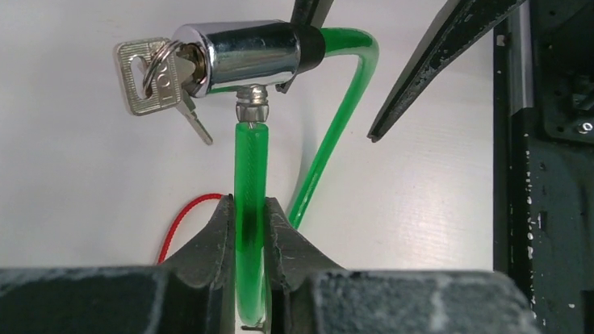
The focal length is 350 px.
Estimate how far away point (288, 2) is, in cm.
40.8
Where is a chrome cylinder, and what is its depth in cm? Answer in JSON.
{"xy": [249, 50], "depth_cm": 10.7}
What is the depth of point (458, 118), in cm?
35.2
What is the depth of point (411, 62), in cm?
14.8
